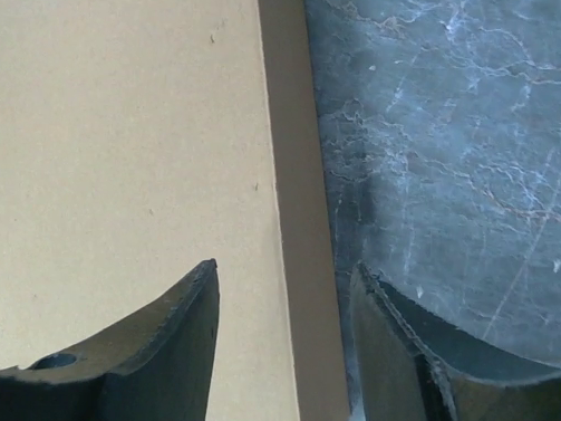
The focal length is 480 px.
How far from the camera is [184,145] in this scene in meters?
0.207

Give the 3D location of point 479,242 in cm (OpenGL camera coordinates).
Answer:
(8.7, -1.4, -20.9)

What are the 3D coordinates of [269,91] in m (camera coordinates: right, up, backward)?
(-0.004, 0.047, -0.192)

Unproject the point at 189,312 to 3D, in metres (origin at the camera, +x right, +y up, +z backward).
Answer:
(-0.019, -0.021, -0.102)

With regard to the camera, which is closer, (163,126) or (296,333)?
(296,333)

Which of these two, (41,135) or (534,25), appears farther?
(41,135)

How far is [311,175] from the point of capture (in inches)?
8.88

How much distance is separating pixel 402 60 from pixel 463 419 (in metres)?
0.202

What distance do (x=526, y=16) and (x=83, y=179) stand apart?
214 mm

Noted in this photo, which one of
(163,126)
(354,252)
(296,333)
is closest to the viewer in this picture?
(296,333)

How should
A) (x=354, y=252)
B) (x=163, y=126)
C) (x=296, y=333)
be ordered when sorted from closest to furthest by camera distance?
(x=296, y=333) → (x=163, y=126) → (x=354, y=252)

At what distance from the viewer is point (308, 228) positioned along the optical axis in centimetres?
21.3

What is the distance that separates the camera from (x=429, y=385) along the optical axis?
66mm

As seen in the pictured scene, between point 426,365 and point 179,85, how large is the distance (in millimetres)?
173

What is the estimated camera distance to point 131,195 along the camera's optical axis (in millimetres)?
220

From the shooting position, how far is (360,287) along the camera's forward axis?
12.5cm

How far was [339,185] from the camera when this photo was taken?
240 millimetres

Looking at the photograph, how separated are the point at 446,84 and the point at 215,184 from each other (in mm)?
114

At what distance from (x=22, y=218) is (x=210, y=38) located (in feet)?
0.458

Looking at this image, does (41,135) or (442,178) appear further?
(41,135)

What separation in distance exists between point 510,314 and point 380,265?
2.34 inches

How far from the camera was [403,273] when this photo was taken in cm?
22.4

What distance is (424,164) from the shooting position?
221 millimetres
